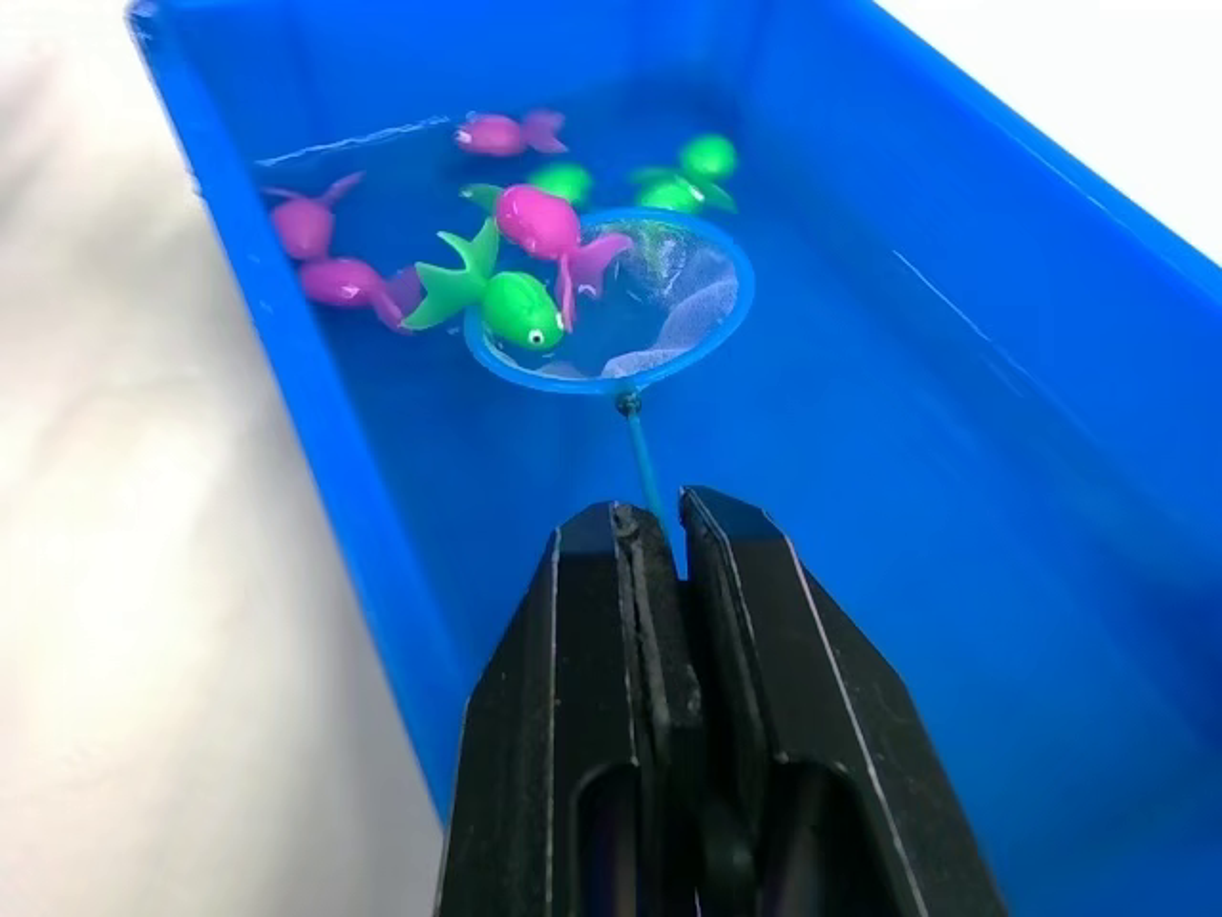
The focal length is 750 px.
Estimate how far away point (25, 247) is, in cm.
23.1
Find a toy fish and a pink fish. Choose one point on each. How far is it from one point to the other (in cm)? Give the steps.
Toy fish: at (518, 306), depth: about 18.1 cm
Pink fish: at (539, 218), depth: about 19.1 cm
Difference across the image: about 2.5 cm
Depth difference = 19.1 - 18.1 = 1.0 cm
Distance = sqrt(difference across the image^2 + depth difference^2) = sqrt(2.5^2 + 1.0^2) = 2.7 cm
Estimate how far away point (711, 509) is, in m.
0.081
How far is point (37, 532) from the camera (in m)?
0.180
